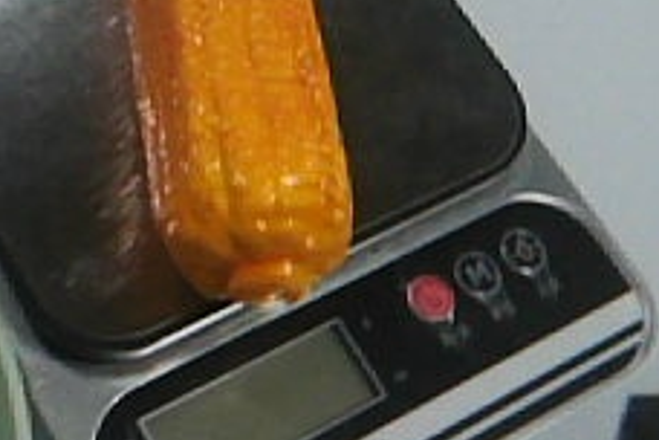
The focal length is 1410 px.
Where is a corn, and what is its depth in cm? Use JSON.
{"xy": [235, 91], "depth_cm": 28.6}
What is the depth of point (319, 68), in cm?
29.6
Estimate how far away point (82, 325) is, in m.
0.297
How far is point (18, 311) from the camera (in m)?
0.310
